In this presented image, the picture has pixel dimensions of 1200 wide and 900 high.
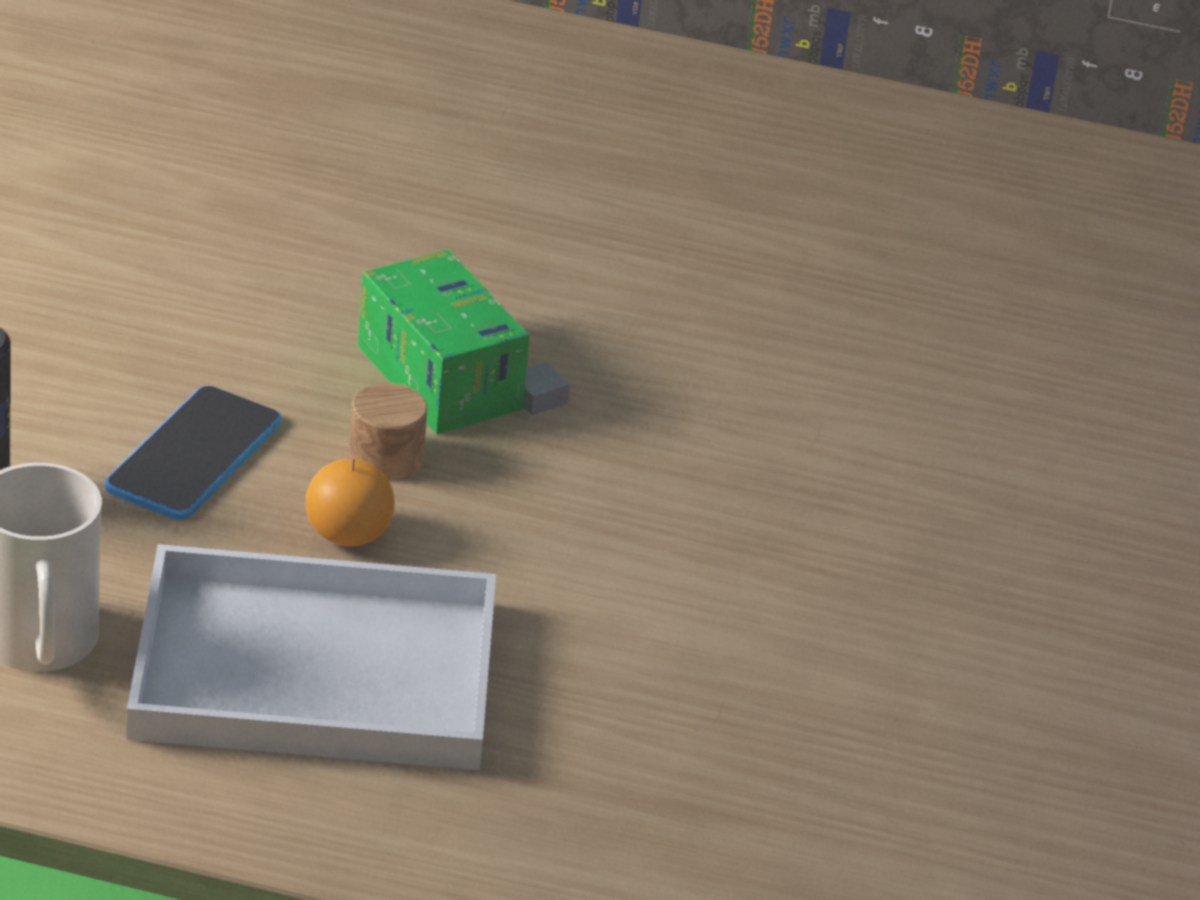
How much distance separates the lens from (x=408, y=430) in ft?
9.52

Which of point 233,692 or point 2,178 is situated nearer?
point 233,692

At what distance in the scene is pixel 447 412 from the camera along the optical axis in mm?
2963

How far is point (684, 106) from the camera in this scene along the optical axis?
334.9 centimetres

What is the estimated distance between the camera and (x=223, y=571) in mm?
2808

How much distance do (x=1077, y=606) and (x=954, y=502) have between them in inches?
5.28

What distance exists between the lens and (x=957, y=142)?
10.966 ft

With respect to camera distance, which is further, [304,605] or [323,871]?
[304,605]

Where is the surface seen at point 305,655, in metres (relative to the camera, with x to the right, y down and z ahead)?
(-0.196, 0.137, 2.761)

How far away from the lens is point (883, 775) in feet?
8.93

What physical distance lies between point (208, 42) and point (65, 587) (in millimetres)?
791

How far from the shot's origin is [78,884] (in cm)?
377.5

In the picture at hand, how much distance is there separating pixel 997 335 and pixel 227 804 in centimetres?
79.2

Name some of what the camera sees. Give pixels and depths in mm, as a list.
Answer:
- tray (313, 657): 2760 mm
- box (443, 339): 2949 mm

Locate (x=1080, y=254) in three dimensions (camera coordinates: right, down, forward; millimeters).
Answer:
(375, -152, 3229)

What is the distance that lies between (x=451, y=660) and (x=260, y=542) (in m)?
0.18

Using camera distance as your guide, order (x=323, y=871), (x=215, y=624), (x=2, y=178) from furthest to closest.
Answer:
(x=2, y=178), (x=215, y=624), (x=323, y=871)

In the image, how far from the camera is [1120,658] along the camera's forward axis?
2.84 m
